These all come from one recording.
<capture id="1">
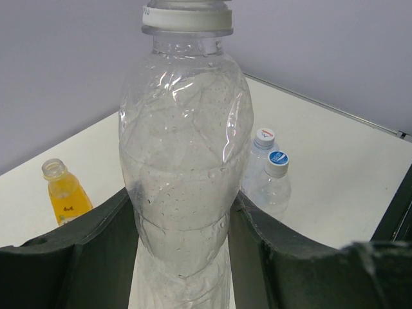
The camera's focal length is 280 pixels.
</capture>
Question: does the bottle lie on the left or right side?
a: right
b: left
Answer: b

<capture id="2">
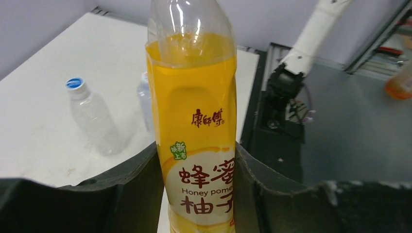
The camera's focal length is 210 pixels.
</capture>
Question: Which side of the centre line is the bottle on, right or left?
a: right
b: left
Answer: b

